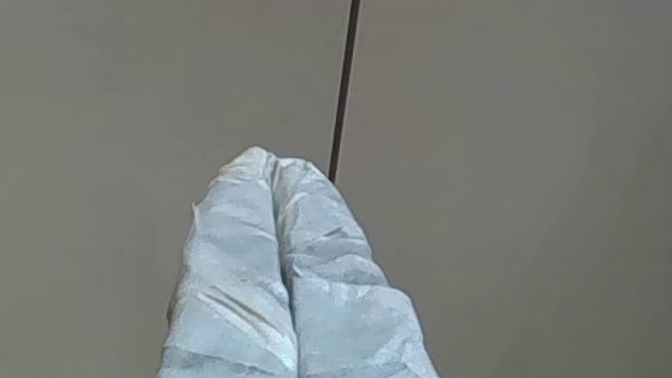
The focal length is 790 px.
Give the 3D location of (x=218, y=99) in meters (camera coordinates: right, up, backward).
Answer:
(-0.054, 0.040, -0.354)

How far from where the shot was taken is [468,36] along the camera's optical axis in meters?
0.382

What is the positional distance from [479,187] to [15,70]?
0.260 meters

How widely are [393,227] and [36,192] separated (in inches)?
7.91

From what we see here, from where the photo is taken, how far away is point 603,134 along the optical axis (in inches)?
17.98

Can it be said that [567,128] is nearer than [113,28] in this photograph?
No

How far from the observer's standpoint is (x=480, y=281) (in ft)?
1.701

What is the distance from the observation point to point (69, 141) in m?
0.343

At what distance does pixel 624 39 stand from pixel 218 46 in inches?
7.96

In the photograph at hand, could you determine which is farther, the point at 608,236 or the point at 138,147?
the point at 608,236

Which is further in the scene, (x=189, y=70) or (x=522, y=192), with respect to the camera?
(x=522, y=192)

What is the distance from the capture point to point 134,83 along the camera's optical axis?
0.335m

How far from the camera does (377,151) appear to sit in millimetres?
415

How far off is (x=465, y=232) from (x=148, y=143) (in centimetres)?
20.9

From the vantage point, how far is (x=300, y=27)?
34.6 cm

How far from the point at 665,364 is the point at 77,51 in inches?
21.39

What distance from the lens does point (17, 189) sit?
35.1cm

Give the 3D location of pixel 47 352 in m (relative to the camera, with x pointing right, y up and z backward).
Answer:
(-0.166, -0.094, -0.430)

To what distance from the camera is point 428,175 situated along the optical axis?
0.438 meters

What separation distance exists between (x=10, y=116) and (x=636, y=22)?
11.66 inches

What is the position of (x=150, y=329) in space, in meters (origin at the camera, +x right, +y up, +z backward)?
(-0.107, -0.080, -0.439)
